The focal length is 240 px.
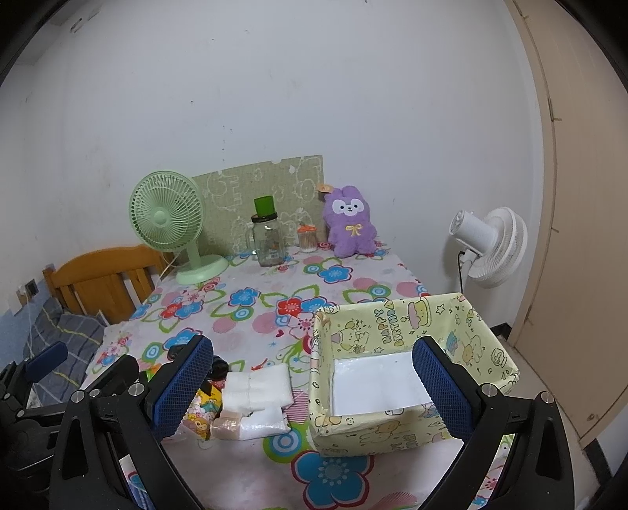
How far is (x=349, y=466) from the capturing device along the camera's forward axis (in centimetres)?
18.8

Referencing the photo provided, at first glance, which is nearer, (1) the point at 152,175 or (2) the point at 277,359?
(2) the point at 277,359

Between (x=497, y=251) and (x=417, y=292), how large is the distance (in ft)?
1.289

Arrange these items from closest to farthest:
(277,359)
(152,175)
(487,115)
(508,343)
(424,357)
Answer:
1. (424,357)
2. (277,359)
3. (152,175)
4. (487,115)
5. (508,343)

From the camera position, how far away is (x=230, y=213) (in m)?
0.740

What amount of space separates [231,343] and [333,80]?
763 millimetres

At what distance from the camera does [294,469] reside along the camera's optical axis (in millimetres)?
191

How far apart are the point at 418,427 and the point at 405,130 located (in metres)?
0.798

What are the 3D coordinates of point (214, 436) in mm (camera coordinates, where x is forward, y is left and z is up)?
(222, 118, -201)

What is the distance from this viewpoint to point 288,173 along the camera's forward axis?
70.3 cm

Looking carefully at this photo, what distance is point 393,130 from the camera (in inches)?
25.78

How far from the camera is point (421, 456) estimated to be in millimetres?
179

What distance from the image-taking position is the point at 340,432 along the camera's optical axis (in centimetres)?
15.0

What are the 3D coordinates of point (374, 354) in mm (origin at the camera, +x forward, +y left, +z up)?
(311, -85, -118)

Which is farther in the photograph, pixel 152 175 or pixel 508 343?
pixel 508 343

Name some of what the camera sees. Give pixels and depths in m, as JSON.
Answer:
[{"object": "cloths", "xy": [257, 387], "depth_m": 0.274}, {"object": "yellow box", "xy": [396, 326], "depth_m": 0.292}]

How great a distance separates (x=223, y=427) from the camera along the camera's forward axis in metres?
0.223

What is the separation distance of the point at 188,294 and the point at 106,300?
639 millimetres
